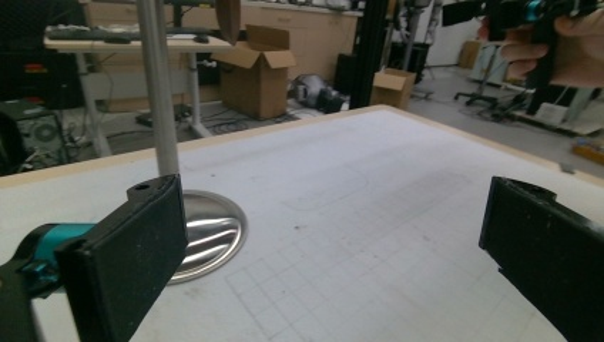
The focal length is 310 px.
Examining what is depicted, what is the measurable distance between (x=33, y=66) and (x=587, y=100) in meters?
4.695

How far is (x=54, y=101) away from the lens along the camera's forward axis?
2226 millimetres

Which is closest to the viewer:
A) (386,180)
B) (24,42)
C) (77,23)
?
(386,180)

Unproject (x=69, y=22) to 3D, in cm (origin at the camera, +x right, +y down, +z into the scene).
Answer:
(-124.6, -79.5, 163.9)

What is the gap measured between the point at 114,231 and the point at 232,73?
2.592 m

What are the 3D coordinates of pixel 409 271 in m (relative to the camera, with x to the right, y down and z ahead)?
(0.105, 0.099, 0.303)

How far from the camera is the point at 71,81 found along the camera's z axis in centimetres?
223.0

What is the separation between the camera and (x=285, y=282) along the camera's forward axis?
0.278m

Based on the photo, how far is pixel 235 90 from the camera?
2516mm

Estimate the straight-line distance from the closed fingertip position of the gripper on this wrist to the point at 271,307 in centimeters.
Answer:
18.0

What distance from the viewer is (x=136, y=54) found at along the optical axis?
1936 millimetres

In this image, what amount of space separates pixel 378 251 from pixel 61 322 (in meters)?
0.277

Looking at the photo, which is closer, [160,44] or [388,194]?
[160,44]

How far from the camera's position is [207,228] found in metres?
0.323

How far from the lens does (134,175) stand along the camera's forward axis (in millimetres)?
415

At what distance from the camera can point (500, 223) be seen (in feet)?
0.270

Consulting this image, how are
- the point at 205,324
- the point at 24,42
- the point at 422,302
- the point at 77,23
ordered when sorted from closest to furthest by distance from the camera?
the point at 205,324, the point at 422,302, the point at 77,23, the point at 24,42

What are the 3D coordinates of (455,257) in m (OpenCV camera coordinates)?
(0.163, 0.092, 0.328)

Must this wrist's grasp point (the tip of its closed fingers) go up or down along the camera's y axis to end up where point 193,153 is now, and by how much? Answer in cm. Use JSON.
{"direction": "up", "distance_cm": 3.6}

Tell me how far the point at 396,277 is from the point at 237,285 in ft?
0.491

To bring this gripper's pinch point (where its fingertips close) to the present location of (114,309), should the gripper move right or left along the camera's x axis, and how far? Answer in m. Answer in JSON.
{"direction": "left", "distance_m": 0.045}

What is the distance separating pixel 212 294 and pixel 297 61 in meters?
3.144

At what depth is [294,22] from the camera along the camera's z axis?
2951mm

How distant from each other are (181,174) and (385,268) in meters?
0.292

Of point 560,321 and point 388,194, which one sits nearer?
point 560,321

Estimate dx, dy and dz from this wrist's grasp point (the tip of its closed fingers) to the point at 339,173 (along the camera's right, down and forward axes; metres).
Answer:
(0.047, -0.004, 0.359)

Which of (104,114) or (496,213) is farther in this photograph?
(104,114)
